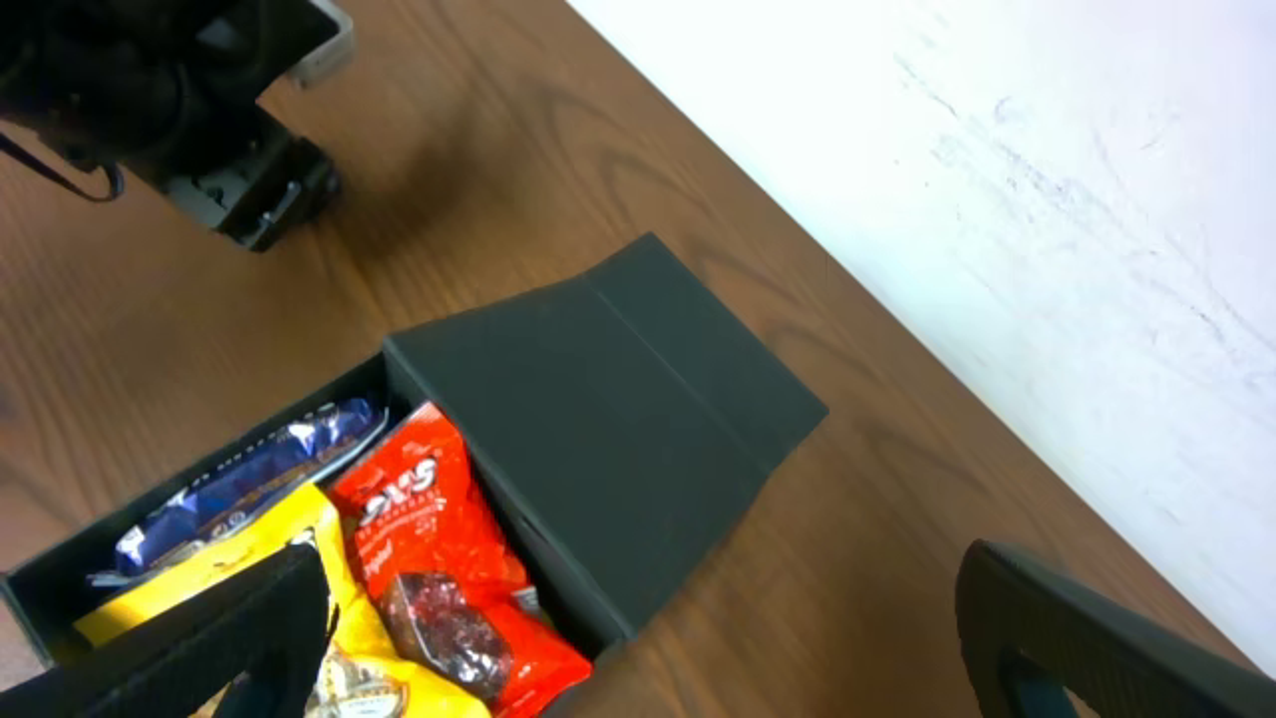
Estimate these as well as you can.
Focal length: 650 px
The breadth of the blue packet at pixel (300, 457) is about 3 cm.
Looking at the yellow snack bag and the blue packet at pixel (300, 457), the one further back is the blue packet.
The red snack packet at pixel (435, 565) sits 31 cm from the camera.
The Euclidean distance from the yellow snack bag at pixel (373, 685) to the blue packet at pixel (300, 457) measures 12 cm.
